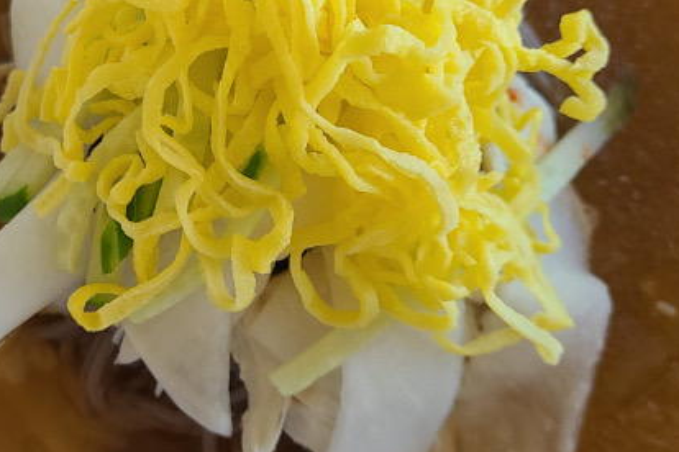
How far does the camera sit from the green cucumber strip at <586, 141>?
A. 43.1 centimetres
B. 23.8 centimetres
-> B. 23.8 centimetres
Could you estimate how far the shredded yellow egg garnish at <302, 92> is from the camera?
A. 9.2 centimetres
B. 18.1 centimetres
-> B. 18.1 centimetres
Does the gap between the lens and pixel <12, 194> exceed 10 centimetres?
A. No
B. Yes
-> B. Yes
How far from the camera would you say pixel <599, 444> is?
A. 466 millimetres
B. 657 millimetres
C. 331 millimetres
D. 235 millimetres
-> D. 235 millimetres
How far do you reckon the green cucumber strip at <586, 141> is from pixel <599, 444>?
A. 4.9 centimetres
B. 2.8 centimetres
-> A. 4.9 centimetres
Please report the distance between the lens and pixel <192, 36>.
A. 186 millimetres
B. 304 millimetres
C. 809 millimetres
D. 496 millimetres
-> A. 186 millimetres
